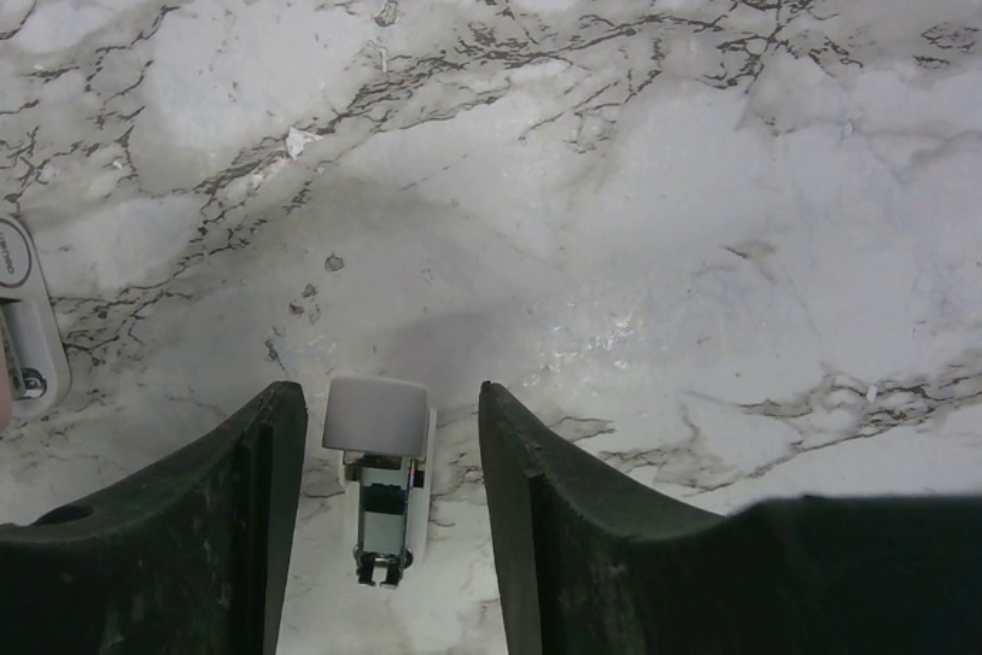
how much left or right till im lined up with the stapler seen at x=380, y=419

left: 0.003 metres

